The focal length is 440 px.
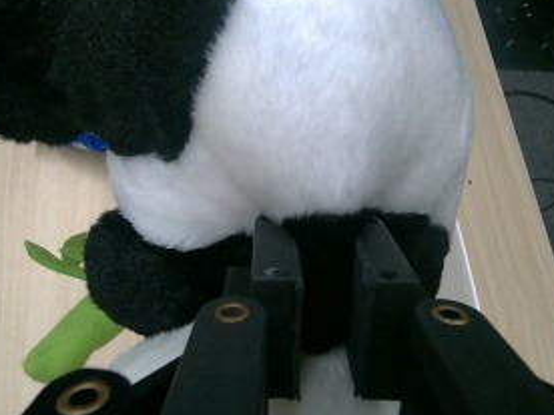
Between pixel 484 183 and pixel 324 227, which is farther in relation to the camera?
pixel 484 183

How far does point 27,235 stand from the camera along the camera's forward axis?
355 mm

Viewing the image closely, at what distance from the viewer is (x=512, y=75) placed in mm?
1441

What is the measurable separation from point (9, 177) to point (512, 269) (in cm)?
47.6

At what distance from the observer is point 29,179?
14.58 inches

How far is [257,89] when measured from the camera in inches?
4.01

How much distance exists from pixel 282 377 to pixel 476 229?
41.6 cm

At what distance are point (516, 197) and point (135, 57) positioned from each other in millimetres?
465

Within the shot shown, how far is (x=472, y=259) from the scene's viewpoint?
0.43m

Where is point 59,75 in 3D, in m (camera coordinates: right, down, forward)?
(-0.056, -0.034, 0.111)

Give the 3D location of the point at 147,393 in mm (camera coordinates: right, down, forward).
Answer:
(-18, 27, 61)

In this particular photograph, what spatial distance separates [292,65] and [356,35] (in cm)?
1.6

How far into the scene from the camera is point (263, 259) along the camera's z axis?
8.0 centimetres

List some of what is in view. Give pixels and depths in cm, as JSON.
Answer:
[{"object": "panda", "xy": [328, 99], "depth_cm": 10.2}]

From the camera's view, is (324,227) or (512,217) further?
(512,217)

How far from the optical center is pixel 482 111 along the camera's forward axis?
49.7 cm

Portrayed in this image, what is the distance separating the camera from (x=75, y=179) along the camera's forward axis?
1.241ft

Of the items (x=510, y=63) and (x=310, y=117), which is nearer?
(x=310, y=117)
